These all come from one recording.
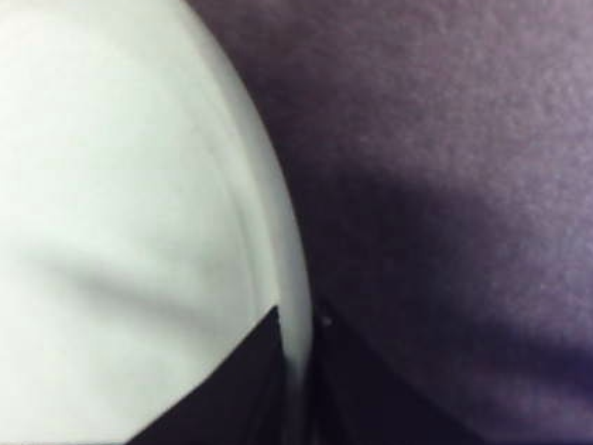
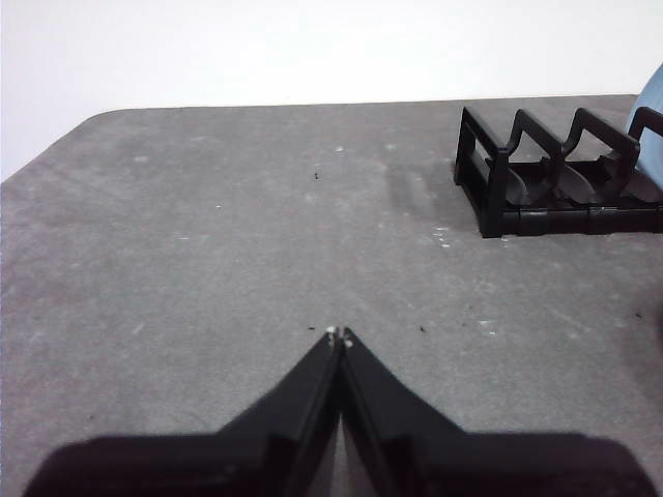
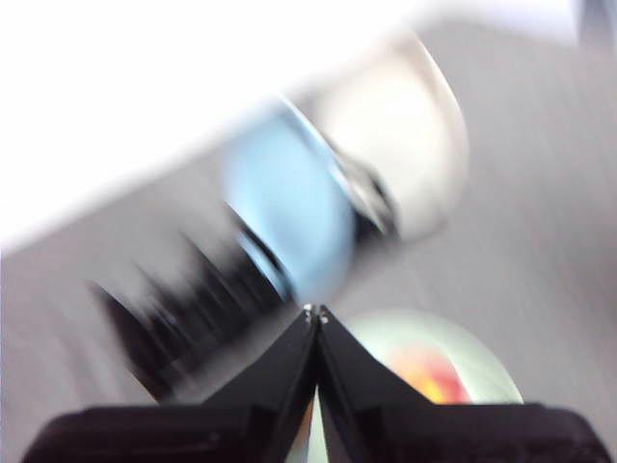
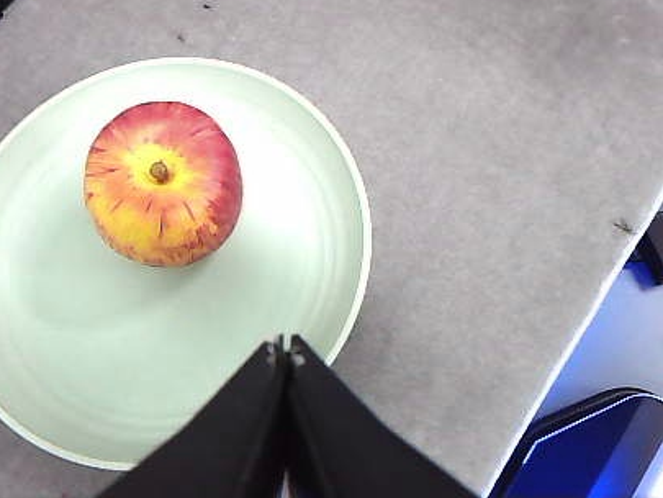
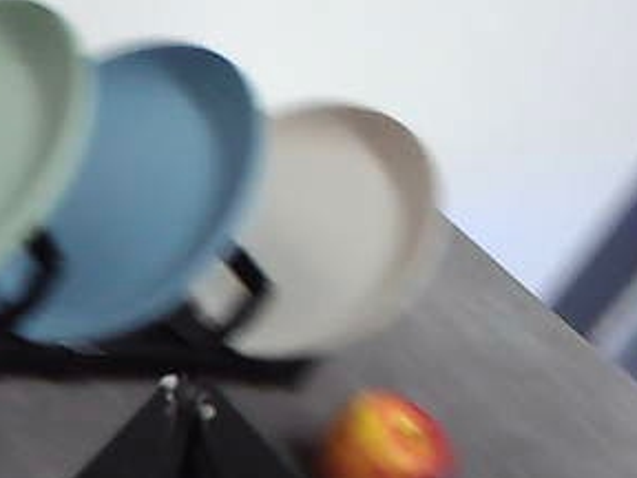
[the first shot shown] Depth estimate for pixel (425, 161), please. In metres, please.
0.139
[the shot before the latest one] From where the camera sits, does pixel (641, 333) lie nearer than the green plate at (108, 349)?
No
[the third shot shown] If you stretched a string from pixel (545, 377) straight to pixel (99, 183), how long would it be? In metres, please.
0.701
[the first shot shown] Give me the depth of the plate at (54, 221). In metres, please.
0.183
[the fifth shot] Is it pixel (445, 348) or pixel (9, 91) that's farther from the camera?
pixel (445, 348)
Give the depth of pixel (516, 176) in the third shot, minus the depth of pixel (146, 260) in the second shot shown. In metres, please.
0.240
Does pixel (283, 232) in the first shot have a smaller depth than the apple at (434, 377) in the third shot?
Yes
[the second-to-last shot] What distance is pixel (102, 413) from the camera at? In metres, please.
0.331
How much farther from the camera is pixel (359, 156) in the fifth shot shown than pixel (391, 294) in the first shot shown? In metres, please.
0.568
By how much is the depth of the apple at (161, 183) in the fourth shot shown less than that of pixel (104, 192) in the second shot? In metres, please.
0.179
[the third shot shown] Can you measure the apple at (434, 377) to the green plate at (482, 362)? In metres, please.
0.052
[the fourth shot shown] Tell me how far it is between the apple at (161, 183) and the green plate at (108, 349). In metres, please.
0.089
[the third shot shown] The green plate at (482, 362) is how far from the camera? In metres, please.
0.434
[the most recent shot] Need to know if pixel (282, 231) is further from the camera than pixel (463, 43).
No
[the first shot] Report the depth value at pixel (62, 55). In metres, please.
0.173
